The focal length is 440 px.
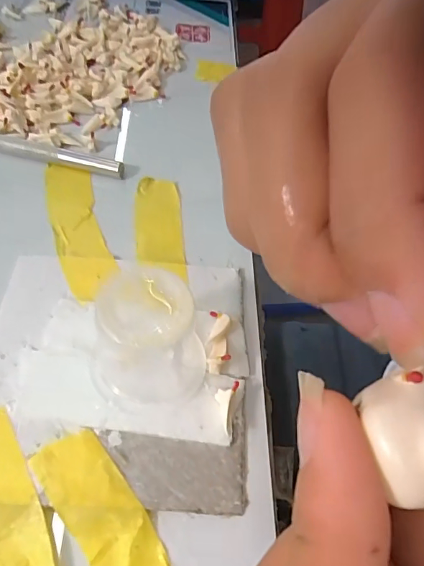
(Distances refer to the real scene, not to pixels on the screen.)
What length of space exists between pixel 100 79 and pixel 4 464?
0.678ft

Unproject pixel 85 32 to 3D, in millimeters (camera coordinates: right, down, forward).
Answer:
(-78, -155, 282)

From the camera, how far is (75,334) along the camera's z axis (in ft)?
0.504

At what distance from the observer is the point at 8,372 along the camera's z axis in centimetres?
14.8

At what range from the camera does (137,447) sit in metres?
0.136

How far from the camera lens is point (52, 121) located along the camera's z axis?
22.9cm

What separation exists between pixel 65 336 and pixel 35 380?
18 millimetres

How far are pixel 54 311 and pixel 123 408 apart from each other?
0.158ft

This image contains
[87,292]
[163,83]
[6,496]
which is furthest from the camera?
[163,83]

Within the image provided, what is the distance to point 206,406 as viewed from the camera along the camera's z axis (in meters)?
0.143

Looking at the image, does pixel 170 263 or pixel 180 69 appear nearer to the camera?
pixel 170 263

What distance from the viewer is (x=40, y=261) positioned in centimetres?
17.8

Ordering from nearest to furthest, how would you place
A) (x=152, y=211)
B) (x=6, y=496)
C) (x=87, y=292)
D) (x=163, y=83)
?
(x=6, y=496) → (x=87, y=292) → (x=152, y=211) → (x=163, y=83)

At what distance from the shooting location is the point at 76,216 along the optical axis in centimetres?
19.5

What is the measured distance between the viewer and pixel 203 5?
1.075 feet

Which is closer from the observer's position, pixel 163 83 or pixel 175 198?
pixel 175 198

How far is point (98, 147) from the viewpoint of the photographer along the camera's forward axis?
22.3 cm

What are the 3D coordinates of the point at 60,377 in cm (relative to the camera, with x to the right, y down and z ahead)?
(-4.9, 3.2, 14.4)

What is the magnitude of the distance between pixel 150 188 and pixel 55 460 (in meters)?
0.125

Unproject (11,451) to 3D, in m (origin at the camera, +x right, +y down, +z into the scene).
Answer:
(-0.061, 0.052, 0.132)

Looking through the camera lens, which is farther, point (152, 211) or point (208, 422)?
point (152, 211)

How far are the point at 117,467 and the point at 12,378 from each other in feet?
0.155

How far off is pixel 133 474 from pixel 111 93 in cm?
19.9
